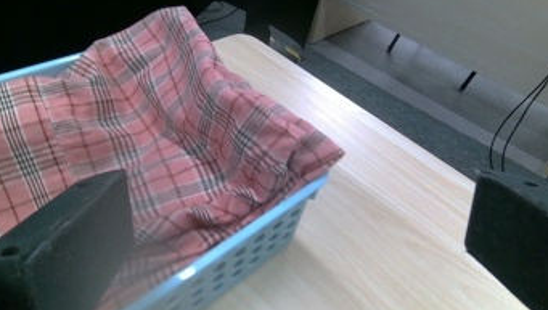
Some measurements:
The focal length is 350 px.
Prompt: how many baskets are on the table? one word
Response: One

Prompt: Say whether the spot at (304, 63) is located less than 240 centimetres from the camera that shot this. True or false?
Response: True

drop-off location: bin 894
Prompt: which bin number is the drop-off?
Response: Bin 894

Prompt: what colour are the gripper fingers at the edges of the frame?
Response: Black or dark grey

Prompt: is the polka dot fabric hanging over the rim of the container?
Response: The fabric hanging over the rim is plaid, not polka dot.

